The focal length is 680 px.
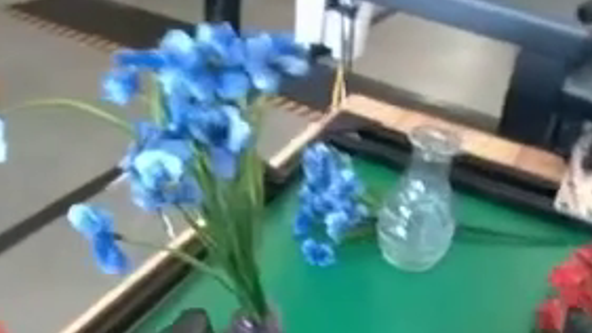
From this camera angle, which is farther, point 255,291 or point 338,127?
point 338,127

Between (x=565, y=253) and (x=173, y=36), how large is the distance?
0.518m

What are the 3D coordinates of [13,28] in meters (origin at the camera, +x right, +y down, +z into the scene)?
(-1.344, -0.652, 3.387)

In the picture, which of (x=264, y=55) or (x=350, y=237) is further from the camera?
(x=350, y=237)

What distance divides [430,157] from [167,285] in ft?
0.851

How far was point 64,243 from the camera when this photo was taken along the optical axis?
2031 mm

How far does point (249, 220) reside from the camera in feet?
1.174

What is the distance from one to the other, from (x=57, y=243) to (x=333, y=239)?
1545 millimetres

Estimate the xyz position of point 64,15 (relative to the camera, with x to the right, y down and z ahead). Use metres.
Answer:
(-1.166, -0.754, 3.581)

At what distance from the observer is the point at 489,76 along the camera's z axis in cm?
329.1

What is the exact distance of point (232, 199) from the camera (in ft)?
1.139

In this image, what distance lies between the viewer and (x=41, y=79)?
9.665 feet

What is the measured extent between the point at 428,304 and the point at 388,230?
0.080 m

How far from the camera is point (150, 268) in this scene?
1.972 feet

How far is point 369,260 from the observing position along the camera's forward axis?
0.664 metres

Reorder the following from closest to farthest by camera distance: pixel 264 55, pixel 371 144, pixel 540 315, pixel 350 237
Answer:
1. pixel 264 55
2. pixel 540 315
3. pixel 350 237
4. pixel 371 144

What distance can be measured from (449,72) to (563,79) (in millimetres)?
2328

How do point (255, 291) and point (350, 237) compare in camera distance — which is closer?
point (255, 291)

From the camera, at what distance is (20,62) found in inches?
120.75

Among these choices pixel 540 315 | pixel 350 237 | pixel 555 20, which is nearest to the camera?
pixel 540 315

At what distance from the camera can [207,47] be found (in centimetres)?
34.3

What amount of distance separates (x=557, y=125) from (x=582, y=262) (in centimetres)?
47.0

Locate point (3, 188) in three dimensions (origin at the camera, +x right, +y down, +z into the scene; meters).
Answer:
(-0.935, 0.075, 2.234)
